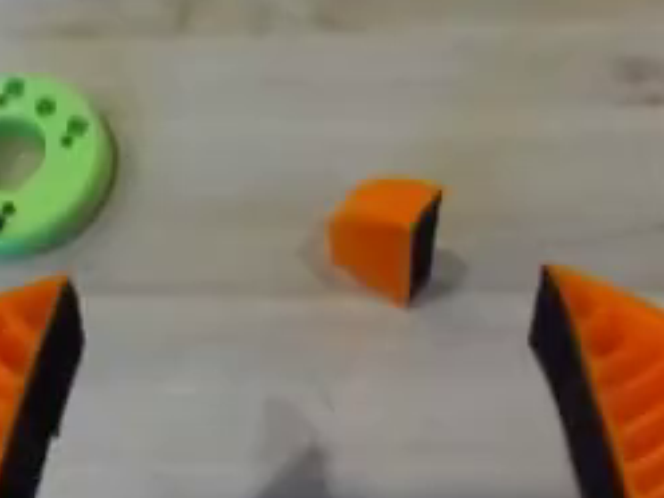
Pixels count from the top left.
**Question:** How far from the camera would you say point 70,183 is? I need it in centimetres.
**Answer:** 42.4 centimetres

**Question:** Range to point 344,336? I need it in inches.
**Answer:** 16.4 inches

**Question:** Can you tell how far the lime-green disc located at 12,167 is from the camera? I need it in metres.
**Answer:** 0.445 metres

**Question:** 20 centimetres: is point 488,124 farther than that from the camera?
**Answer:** yep

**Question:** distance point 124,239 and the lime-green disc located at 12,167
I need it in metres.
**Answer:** 0.064 metres

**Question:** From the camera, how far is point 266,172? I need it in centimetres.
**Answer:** 44.6 centimetres

